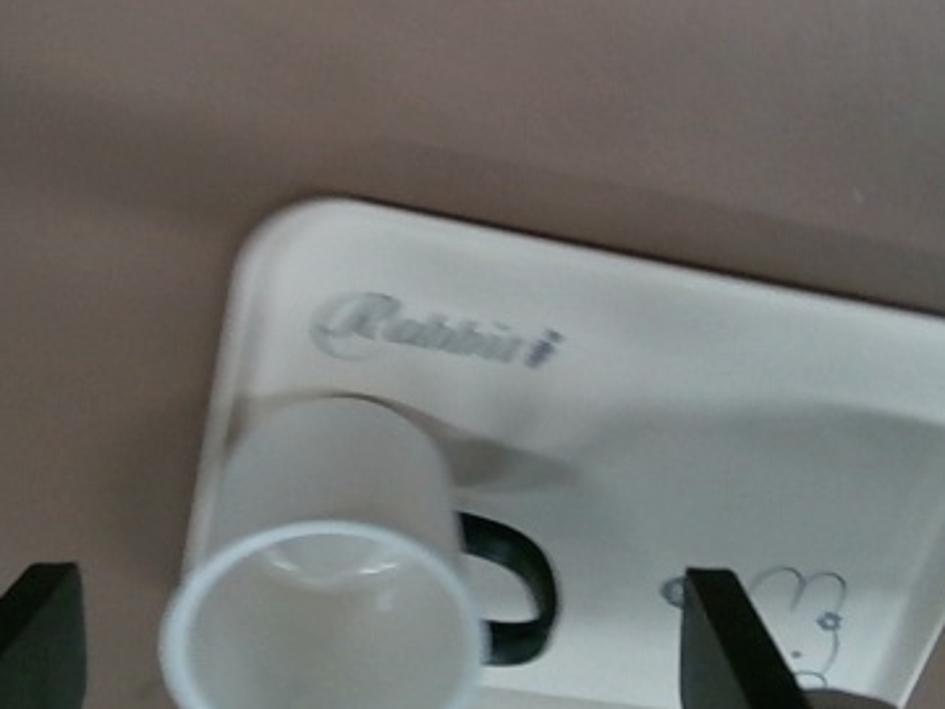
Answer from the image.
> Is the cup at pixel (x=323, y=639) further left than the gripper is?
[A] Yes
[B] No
[A]
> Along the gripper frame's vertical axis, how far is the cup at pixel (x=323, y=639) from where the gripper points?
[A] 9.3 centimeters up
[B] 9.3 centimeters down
[B]
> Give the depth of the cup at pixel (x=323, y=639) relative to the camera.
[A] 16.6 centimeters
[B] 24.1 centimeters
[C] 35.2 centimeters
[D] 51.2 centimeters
[C]
